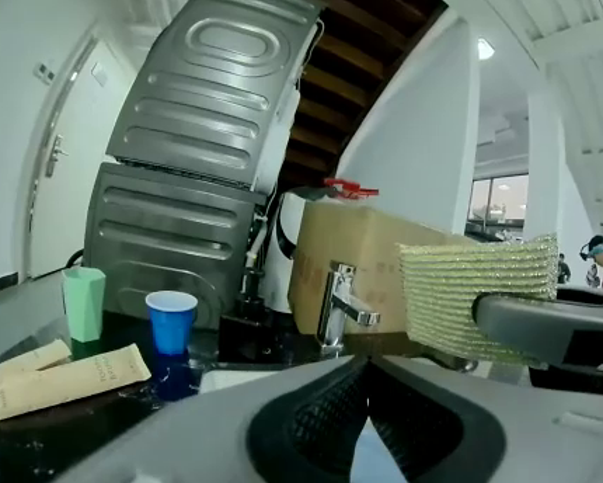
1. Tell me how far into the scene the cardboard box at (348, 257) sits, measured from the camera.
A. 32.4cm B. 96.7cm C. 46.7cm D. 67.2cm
C.
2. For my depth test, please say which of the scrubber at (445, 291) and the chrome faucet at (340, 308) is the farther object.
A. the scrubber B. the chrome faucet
B.
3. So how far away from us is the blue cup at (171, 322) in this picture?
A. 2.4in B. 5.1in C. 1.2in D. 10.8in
D.
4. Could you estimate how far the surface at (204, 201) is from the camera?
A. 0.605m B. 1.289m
A.
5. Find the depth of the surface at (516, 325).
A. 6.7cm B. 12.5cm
A.
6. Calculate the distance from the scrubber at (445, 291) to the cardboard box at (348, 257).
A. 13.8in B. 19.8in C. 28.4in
A.
